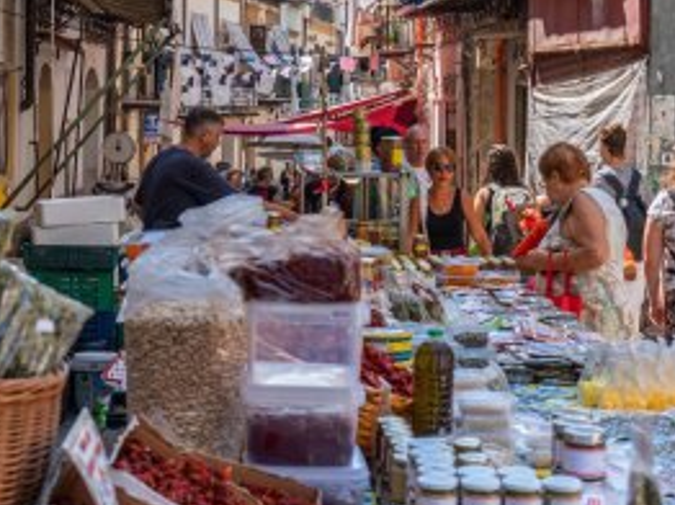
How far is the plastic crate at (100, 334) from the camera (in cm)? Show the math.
Edge pixels: (74, 343), (122, 343)
True size ≈ 16.7 cm
Apparent size = 122 - 74 = 48 px
Focal length ≈ 1580 px
Depth = focal length × true size / apparent size = 1580 × 16.7 / 48 = 549.7 cm
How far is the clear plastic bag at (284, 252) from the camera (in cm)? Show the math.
Edge pixels: (224, 259), (359, 259)
True size ≈ 32.0 cm
Apparent size = 359 - 224 = 135 px
Depth = focal length × true size / apparent size = 1580 × 32.0 / 135 = 374.5 cm
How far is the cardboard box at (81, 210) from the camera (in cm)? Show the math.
Edge pixels: (36, 213), (126, 208)
True size ≈ 36.4 cm
Apparent size = √((126 - 36)² + (213 - 208)²) = 90 px
Depth = focal length × true size / apparent size = 1580 × 36.4 / 90 = 639.0 cm
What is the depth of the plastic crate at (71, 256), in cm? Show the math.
Edge pixels: (21, 255), (120, 257)
True size ≈ 36.7 cm
Apparent size = √((120 - 21)² + (257 - 255)²) = 99 px
Depth = focal length × true size / apparent size = 1580 × 36.7 / 99 = 585.7 cm
